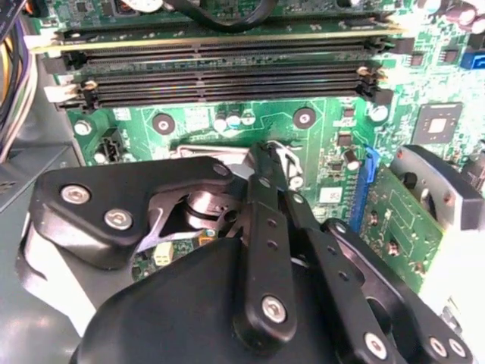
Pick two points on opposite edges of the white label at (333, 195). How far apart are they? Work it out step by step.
Real size ≈ 1.3 cm
Edge pixels: (320, 195), (341, 195)
Size in the image = 341 − 320 = 21 px
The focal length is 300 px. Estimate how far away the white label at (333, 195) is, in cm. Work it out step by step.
Distance from the camera = focal length × real size / size in the image = 300 × 1.3 / 21 = 18.6 cm
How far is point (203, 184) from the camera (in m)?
0.10
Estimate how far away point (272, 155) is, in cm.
15.0
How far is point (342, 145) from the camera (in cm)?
16.8
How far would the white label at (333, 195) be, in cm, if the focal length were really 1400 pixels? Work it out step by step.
Distance from the camera = focal length × real size / size in the image = 1400 × 1.3 / 21 = 86.7 cm
